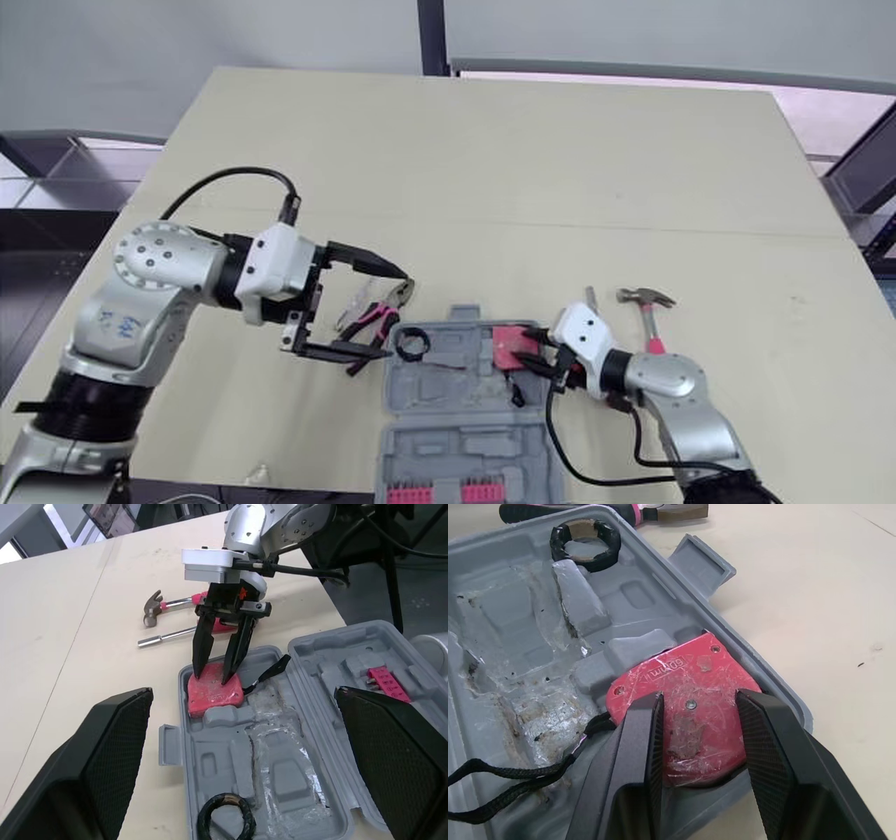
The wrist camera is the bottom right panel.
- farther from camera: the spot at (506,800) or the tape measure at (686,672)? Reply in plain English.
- The tape measure at (686,672) is farther.
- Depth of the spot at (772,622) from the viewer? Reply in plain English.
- 0.154 m or so.
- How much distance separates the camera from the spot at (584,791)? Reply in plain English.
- Roughly 0.058 m from the viewpoint.
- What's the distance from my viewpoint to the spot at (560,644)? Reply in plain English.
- I'd say 0.134 m.
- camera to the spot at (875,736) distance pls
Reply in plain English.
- Roughly 0.114 m.
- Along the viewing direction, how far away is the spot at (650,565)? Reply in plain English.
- It's 0.153 m away.
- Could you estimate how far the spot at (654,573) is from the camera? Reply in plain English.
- Its depth is about 0.151 m.
